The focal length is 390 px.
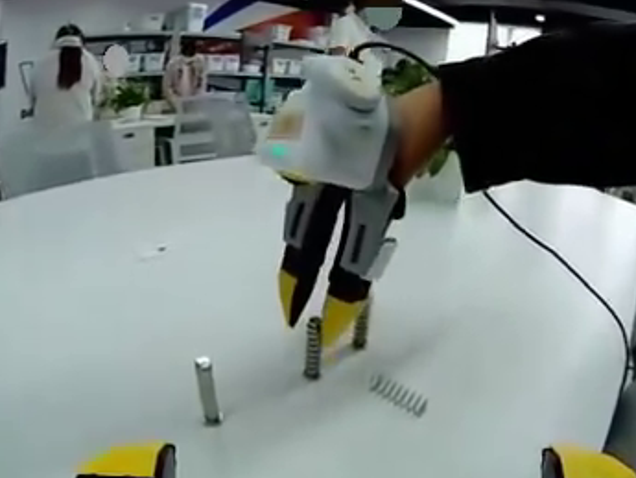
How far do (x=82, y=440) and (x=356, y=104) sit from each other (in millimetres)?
299

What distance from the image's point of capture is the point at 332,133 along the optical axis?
0.673 ft

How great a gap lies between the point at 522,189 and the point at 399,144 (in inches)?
47.95

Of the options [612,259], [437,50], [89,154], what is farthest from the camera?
[437,50]

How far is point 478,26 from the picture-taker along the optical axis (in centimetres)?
478.3

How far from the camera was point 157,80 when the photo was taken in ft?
14.504

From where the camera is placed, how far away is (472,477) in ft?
0.729

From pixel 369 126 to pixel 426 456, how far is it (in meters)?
0.227

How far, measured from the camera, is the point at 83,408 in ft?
0.850

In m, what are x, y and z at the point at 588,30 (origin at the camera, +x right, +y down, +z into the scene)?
(0.192, -0.162, 0.207)

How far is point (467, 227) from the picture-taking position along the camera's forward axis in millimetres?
759

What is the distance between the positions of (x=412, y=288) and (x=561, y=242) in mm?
476

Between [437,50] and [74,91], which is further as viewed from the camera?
[437,50]

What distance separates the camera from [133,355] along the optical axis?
331 mm

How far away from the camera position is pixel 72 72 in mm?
1798

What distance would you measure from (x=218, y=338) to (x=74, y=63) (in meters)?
2.259

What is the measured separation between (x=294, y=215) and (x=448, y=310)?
9.80 inches

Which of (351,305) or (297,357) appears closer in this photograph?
(351,305)

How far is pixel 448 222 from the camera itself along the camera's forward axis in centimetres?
78.0

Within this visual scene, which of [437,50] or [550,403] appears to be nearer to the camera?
[550,403]

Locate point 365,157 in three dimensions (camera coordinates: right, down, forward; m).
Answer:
(0.027, -0.047, 0.219)

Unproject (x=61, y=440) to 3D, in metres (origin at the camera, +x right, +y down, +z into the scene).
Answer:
(-0.204, 0.145, 0.223)

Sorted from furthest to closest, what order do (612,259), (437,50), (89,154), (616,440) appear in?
1. (437,50)
2. (89,154)
3. (612,259)
4. (616,440)
